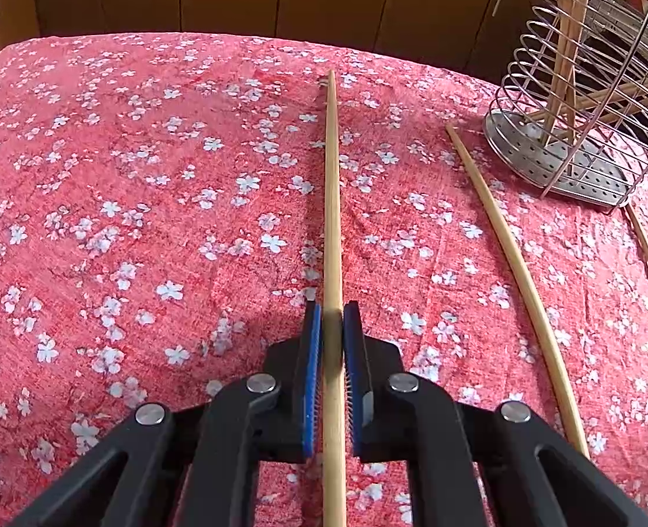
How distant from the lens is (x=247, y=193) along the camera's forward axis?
0.160 m

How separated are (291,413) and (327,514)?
50 millimetres

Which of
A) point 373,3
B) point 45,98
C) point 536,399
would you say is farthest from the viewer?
point 373,3

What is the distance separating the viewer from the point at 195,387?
0.111 m

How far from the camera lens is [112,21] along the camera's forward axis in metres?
1.003

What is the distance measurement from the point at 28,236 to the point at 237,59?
0.189 metres

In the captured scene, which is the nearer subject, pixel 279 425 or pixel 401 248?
pixel 279 425

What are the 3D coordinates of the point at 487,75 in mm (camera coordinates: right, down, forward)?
(658, -738, 1194)

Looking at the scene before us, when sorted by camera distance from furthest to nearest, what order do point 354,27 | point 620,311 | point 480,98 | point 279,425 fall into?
point 354,27 → point 480,98 → point 620,311 → point 279,425

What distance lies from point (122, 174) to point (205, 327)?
93 mm

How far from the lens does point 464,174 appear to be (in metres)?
0.193

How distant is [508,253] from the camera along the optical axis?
159mm

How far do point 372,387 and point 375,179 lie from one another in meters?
0.122

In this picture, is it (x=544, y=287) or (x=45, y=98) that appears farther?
(x=45, y=98)

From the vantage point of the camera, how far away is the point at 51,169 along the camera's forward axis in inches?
5.87

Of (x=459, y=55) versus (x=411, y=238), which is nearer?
(x=411, y=238)

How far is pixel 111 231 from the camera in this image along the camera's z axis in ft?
0.449

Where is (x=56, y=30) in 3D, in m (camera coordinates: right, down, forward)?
(-1.183, -0.958, 0.983)

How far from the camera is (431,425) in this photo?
65 millimetres

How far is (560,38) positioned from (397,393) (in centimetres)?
19.7

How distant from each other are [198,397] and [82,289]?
0.064m

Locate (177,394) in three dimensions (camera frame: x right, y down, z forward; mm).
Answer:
(-48, 45, 108)

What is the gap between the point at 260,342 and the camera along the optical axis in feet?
0.405
